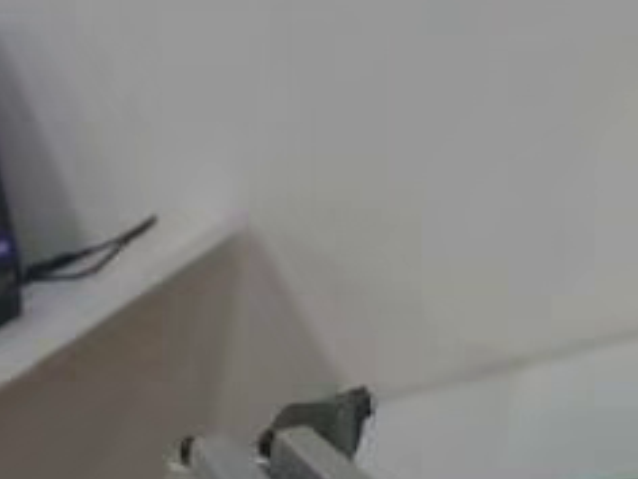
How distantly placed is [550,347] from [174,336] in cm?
36.4

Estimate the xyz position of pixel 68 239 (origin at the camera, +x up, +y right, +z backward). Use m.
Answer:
(0.002, -0.232, -0.926)

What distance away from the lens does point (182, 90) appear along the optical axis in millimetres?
846

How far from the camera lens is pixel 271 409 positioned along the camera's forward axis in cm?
89.3

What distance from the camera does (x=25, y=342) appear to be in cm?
59.9

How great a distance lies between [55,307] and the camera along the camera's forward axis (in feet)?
2.233

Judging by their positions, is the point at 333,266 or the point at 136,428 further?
the point at 136,428

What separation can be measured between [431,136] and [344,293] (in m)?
0.169

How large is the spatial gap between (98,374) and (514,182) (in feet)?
1.516

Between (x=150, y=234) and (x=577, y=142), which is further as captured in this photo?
(x=150, y=234)

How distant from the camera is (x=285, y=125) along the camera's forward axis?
2.686ft

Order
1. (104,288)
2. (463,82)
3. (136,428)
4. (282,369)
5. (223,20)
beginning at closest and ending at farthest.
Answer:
1. (104,288)
2. (463,82)
3. (223,20)
4. (282,369)
5. (136,428)

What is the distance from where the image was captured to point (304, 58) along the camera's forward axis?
2.612 ft

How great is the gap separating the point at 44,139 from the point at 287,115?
0.247m

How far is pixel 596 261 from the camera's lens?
0.744 meters

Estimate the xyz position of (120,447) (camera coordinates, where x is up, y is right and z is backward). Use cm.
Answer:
(-20.7, -19.1, -96.3)

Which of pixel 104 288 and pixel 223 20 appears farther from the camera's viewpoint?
pixel 223 20

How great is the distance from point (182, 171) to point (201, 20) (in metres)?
0.140

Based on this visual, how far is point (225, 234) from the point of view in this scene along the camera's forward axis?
32.62 inches

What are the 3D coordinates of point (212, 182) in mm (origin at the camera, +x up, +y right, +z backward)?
(53, -93, -859)

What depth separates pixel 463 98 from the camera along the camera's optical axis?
29.63 inches

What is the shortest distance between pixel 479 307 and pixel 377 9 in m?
0.276

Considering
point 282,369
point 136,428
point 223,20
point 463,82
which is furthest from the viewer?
point 136,428
